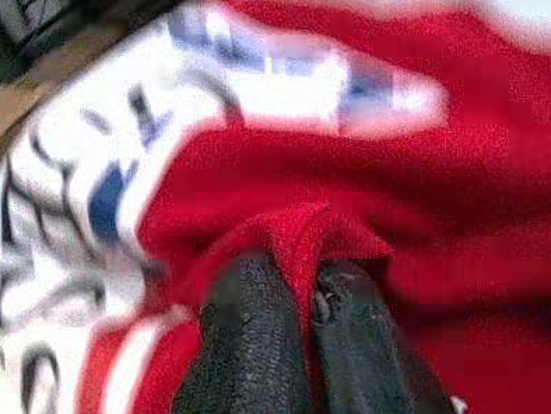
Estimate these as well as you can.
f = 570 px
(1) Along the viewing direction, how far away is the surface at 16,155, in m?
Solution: Estimated at 0.156 m.
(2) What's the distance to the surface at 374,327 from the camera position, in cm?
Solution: Maybe 6.9 cm.
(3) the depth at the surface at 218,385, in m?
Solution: 0.061 m, roughly.
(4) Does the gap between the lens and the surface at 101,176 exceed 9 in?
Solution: nope
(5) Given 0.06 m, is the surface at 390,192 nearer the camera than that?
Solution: nope
